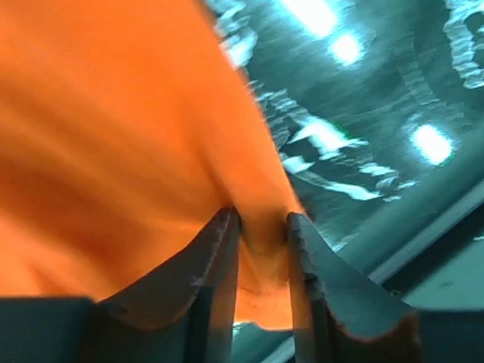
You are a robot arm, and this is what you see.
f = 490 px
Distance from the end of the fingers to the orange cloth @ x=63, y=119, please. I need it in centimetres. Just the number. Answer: 6.4
